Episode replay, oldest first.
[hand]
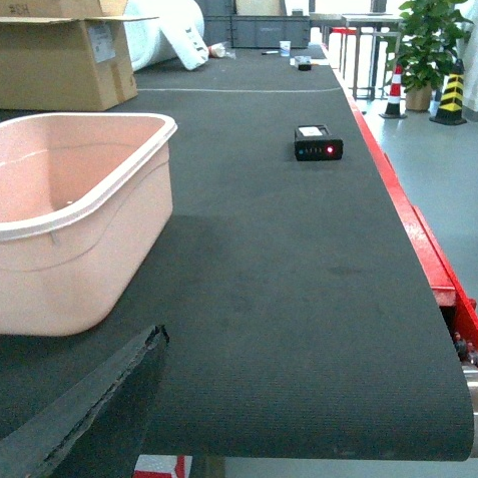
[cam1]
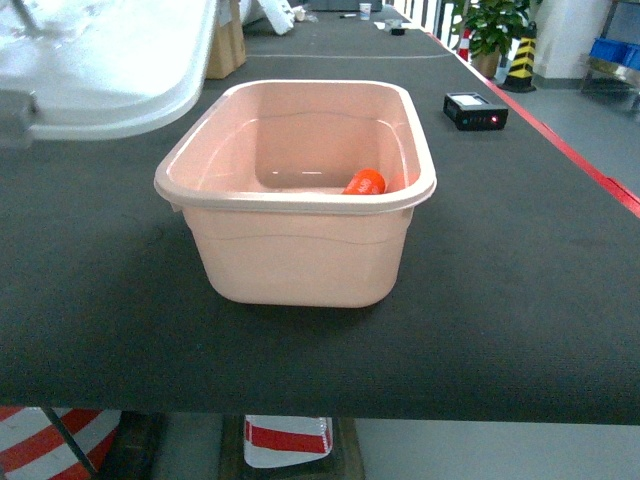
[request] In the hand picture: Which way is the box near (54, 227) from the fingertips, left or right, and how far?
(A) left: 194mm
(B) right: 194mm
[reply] A
